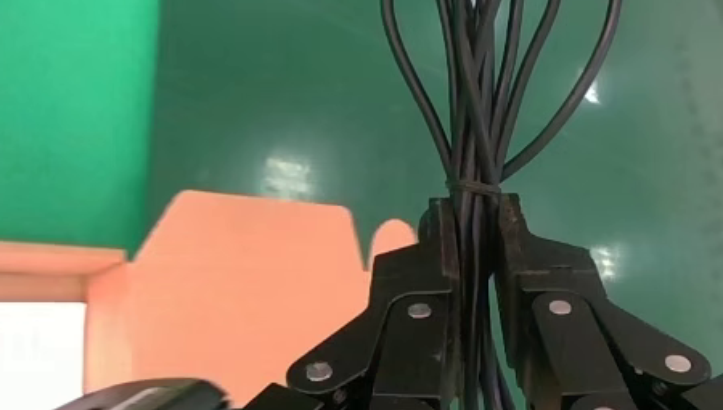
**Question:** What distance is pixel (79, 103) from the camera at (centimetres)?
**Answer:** 47.6 cm

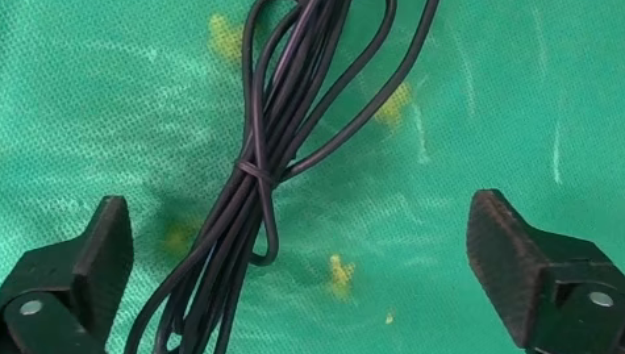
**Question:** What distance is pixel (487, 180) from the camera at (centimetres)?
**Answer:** 20.2 cm

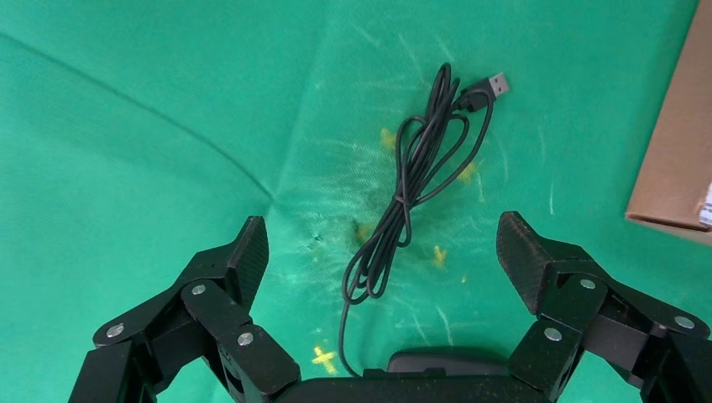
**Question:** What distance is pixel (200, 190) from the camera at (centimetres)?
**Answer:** 20.3 cm

